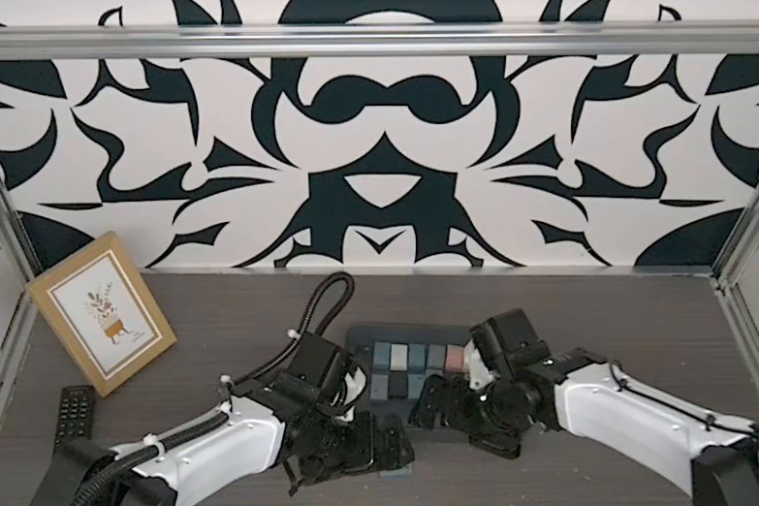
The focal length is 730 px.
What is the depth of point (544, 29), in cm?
95.4
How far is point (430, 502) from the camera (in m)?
0.977
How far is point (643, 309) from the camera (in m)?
1.220
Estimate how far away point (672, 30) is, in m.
0.949
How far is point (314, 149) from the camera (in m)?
1.087
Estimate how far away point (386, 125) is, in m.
1.068
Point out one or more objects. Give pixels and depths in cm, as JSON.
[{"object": "wooden picture frame", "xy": [105, 313], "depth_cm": 105.2}, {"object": "black remote control", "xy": [76, 402], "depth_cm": 103.2}]
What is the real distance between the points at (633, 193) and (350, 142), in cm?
46.6
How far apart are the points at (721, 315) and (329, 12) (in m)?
0.790
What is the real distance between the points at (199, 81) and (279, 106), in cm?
11.4
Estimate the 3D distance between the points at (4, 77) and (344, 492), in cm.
73.0
